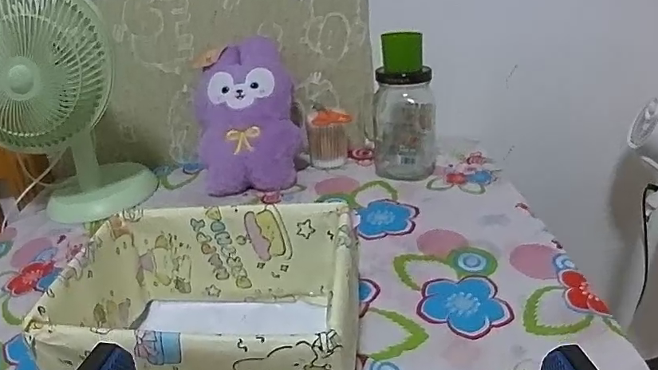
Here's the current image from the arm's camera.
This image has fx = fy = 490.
<question>If the gripper drifted off the purple plush and ended up over the green desk fan, which way did it drift, right or left?
a) right b) left</question>
<answer>b) left</answer>
<question>Were the yellow cartoon-print box at [214, 301] exchanged with an item placed at the very middle of the picture, in which direction, right or left, would the item be carried?
a) right b) left</question>
<answer>b) left</answer>
<question>If my eyes are on the green desk fan and I'm where the camera is, should I glance right or left to spot the purple plush?
a) left b) right</question>
<answer>b) right</answer>
